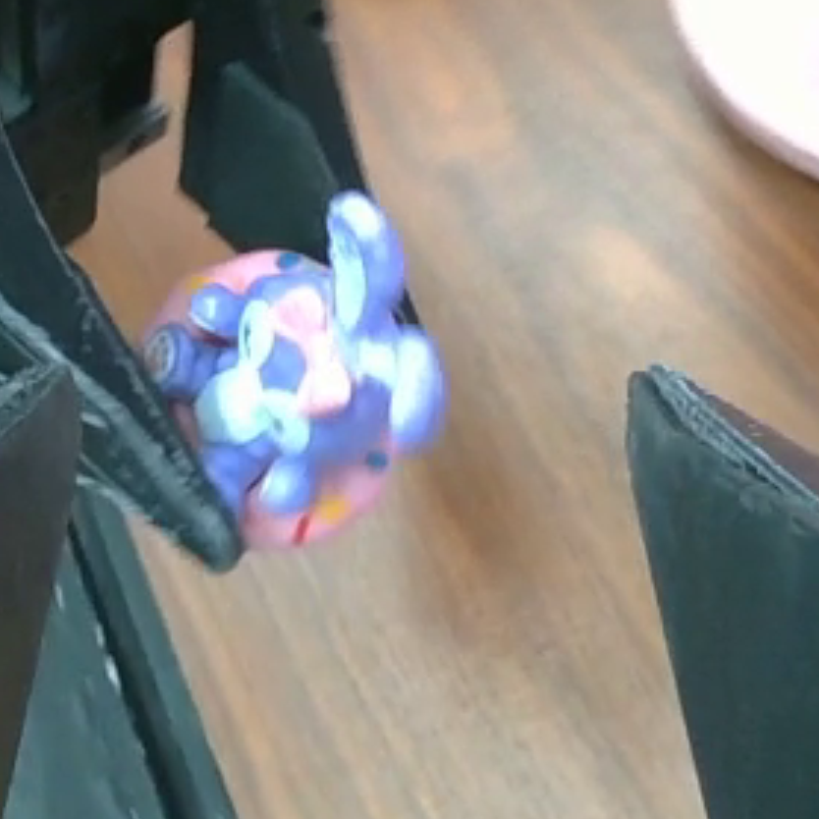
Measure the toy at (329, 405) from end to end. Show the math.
Real span ≈ 5.4 cm
Endpoints: (245, 255), (379, 494)
Span in the image = √((379 − 245)² + (494 − 255)²) = 274 px
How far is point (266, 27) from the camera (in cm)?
22.4
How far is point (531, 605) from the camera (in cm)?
34.8
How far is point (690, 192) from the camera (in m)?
0.383
